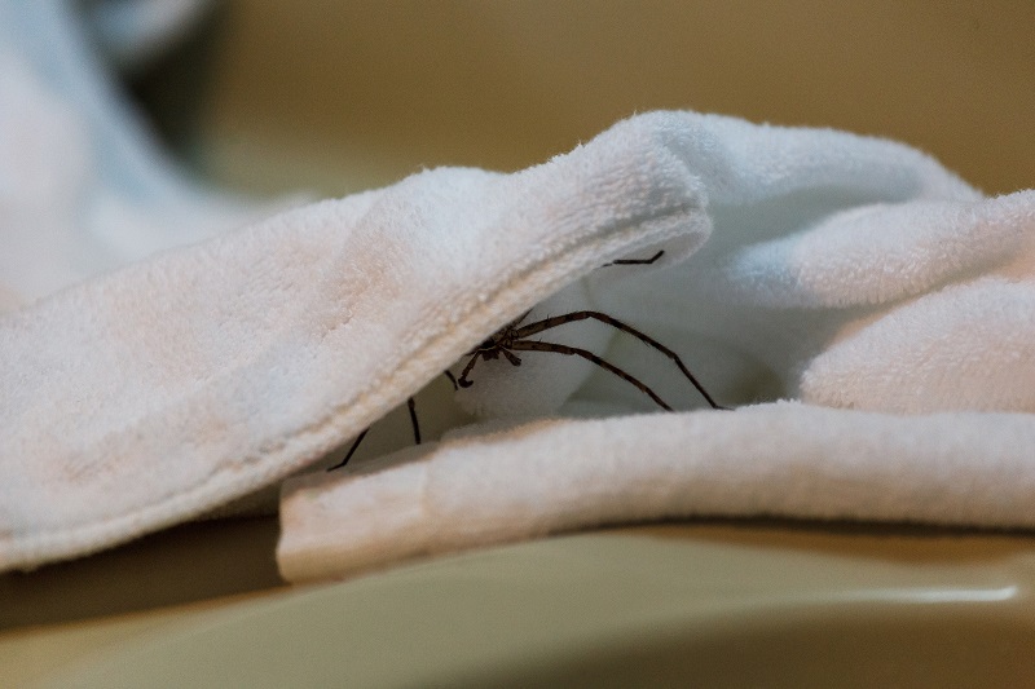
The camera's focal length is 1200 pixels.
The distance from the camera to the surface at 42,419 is 27.2 centimeters.
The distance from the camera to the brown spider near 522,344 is 27.5 centimeters.
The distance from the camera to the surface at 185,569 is 26.6 centimeters.
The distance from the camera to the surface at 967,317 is 26.0 centimeters.
